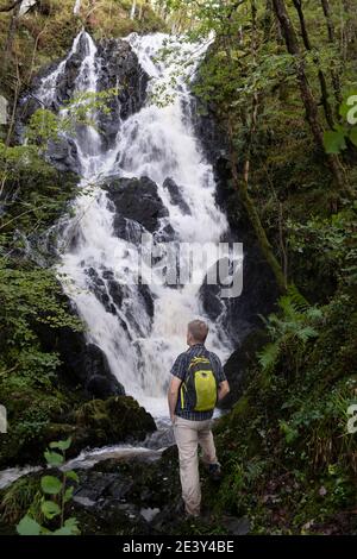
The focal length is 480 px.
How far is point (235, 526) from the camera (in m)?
4.441
